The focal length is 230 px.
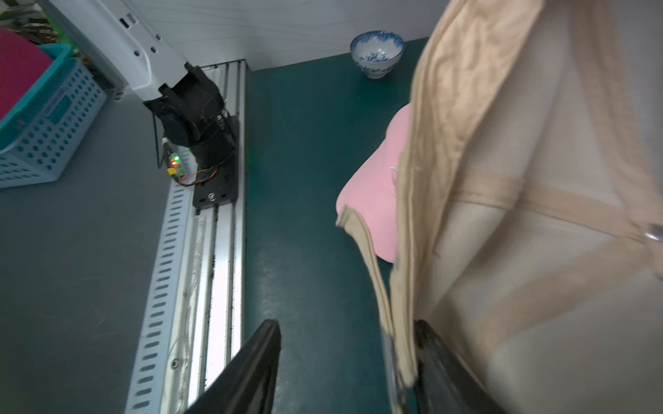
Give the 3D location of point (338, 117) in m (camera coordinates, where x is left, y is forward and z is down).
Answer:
(0.000, 0.498, -0.169)

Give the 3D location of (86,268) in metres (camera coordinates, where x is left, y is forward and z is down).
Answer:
(0.383, 0.352, 0.094)

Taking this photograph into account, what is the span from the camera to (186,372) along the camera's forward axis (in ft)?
0.913

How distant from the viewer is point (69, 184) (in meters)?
0.439

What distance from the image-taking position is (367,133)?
18.44 inches

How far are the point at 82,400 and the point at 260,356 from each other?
379 mm

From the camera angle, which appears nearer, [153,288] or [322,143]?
[153,288]

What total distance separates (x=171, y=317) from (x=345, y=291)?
0.771ft

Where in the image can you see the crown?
(538, 143)

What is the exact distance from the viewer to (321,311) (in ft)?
1.005

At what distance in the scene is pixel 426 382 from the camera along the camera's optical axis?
6.4 centimetres

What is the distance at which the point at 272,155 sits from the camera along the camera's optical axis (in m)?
0.454

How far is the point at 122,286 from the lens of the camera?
33.5cm

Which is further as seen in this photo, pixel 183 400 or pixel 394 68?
pixel 394 68

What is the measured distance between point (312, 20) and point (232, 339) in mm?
621

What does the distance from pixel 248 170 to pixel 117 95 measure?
448 mm

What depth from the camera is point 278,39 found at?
1.862 feet

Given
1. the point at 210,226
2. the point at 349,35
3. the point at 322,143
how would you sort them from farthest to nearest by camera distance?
the point at 349,35, the point at 322,143, the point at 210,226
